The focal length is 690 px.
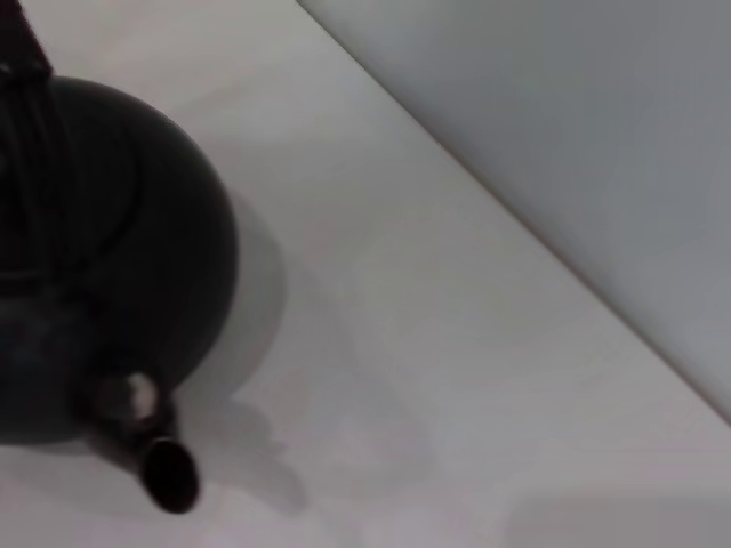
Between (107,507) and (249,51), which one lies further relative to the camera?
(249,51)

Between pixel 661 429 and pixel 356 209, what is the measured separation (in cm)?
16.9

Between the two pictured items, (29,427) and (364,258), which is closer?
(29,427)

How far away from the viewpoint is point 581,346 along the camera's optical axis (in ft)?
1.039

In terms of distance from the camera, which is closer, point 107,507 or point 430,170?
point 107,507

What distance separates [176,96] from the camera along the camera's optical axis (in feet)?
1.167

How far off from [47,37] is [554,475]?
1.077ft

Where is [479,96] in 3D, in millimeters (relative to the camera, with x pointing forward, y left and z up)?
(348, -53, 90)

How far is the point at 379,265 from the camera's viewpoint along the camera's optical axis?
32.2 cm

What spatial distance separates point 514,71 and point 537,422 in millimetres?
160

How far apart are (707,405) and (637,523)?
69 mm

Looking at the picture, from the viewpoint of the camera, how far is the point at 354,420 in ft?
0.932

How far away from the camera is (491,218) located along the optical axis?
1.132ft

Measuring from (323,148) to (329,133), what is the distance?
0.011m

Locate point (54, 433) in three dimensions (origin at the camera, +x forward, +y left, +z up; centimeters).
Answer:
(21.2, 9.7, -4.8)

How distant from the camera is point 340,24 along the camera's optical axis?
0.406 meters

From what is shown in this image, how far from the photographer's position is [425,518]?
0.269 m

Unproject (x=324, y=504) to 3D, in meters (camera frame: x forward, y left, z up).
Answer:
(0.267, 0.019, -0.088)

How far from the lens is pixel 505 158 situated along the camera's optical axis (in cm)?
35.3

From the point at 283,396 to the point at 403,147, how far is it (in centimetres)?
14.8

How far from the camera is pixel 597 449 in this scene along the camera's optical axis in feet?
0.963
